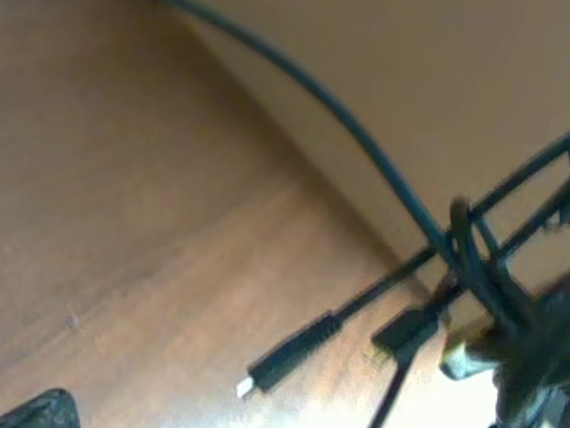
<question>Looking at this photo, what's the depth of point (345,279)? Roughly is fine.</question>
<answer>Its depth is about 81 centimetres.</answer>
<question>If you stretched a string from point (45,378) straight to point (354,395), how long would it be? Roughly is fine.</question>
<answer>Roughly 36 centimetres in a straight line.</answer>
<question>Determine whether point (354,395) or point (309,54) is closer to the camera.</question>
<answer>Pretty sure it's point (354,395).</answer>
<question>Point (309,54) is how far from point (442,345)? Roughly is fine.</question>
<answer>That's roughly 51 centimetres.</answer>
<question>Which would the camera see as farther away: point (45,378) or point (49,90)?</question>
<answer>Point (49,90) is farther.</answer>
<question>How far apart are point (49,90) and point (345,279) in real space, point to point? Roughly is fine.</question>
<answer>About 45 centimetres, straight-line.</answer>
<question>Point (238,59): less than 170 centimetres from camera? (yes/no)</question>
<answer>yes</answer>
